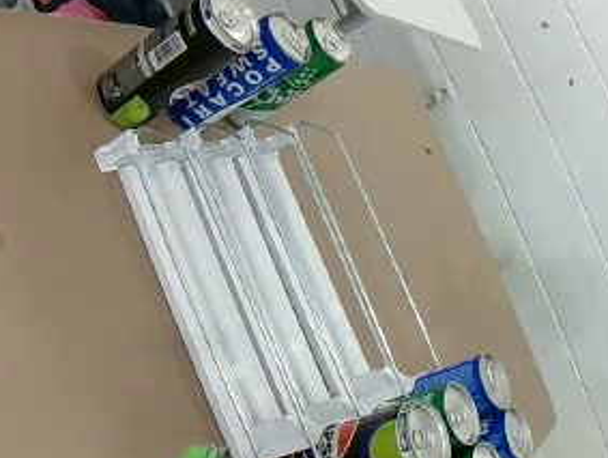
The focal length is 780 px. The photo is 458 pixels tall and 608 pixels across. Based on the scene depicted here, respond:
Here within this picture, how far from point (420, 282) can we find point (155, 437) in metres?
0.474

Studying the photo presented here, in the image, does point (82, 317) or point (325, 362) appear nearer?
point (82, 317)

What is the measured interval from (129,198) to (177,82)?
96mm

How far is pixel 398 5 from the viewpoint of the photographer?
129.9 centimetres

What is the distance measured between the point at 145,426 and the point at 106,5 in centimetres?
148.7

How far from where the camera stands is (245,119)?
75.2 centimetres

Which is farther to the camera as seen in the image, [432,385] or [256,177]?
[256,177]

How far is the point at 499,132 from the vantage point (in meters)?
2.142

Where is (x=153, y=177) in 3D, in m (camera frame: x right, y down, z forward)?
(-0.121, -0.041, 0.617)

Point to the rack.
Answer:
(220, 226)

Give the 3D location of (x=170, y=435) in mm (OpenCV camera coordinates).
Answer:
(-95, 146, 535)

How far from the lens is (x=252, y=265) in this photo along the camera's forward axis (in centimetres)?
67.5

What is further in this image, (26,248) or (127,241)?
(127,241)

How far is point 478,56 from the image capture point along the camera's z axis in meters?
2.143

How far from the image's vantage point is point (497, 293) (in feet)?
3.634

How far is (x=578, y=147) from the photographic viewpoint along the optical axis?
6.623ft

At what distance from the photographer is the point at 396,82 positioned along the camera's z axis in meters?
1.118

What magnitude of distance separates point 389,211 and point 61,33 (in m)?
0.472
